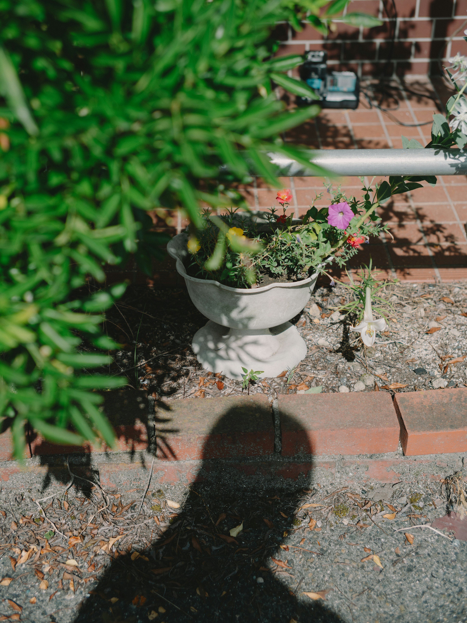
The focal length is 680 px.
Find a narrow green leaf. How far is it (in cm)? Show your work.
Location: (286, 121)
Endpoints: (253, 136), (320, 108)
Apparent size = √((320 - 253)² + (136 - 108)²) = 73 px
Physical size ≈ 7.9 cm
Distance = focal length × physical size / apparent size = 680 × 7.9 / 73 = 73.6 cm
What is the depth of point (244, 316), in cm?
122.5
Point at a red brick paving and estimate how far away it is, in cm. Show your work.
Location: (337, 424)
Endpoints: (281, 423), (398, 424)
Apparent size = √((398 - 281)² + (424 - 423)²) = 117 px
Physical size ≈ 20.8 cm
Distance = focal length × physical size / apparent size = 680 × 20.8 / 117 = 120.9 cm
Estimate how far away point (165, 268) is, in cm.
160.2
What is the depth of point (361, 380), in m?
1.356
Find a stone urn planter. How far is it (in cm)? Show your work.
Location: (245, 321)
Endpoints: (167, 249), (302, 357)
Apparent size = √((302 - 167)² + (357 - 249)²) = 173 px
Physical size ≈ 32.6 cm
Distance = focal length × physical size / apparent size = 680 × 32.6 / 173 = 128.1 cm
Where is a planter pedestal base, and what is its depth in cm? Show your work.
Location: (249, 349)
Endpoints: (193, 349), (306, 350)
Apparent size = √((306 - 193)² + (350 - 349)²) = 113 px
Physical size ≈ 22.6 cm
Distance = focal length × physical size / apparent size = 680 × 22.6 / 113 = 136.0 cm
